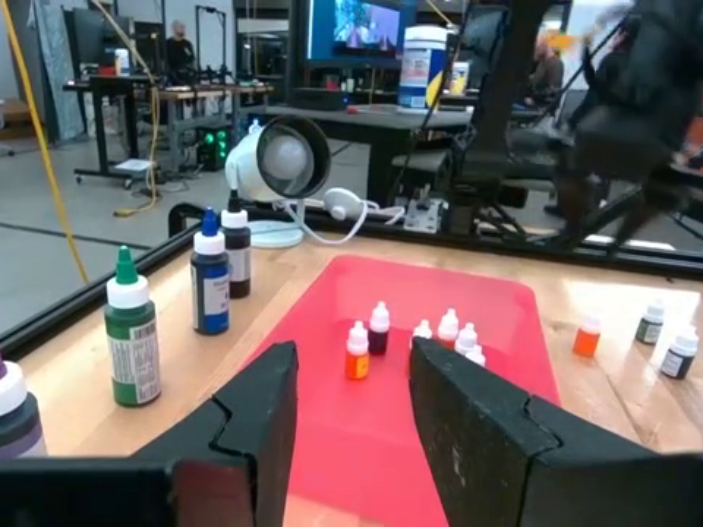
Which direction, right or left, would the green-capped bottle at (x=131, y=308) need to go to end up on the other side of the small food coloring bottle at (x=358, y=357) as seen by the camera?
right

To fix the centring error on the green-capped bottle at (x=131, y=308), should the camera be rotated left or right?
left

